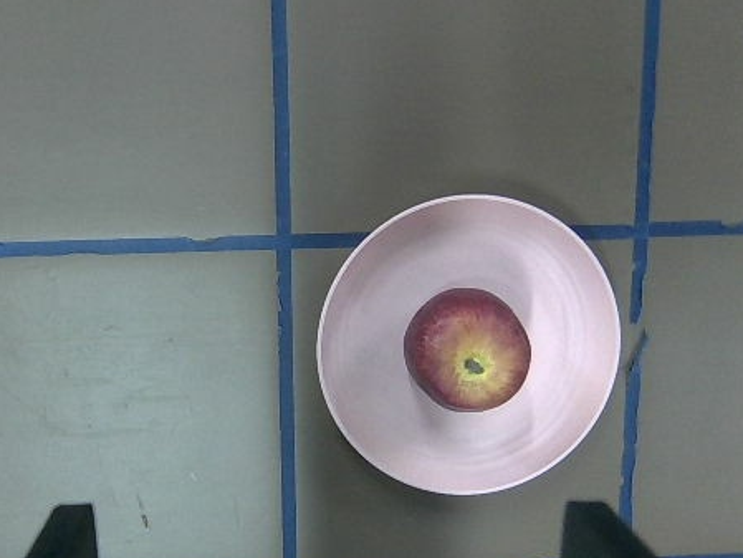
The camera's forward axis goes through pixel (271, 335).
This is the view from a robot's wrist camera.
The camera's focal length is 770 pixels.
### Give the apple's location relative to the fingertip point as (x, y, z) in cm; axes follow the camera with x forward, y right, z down.
(29.3, 10.2, -3.6)

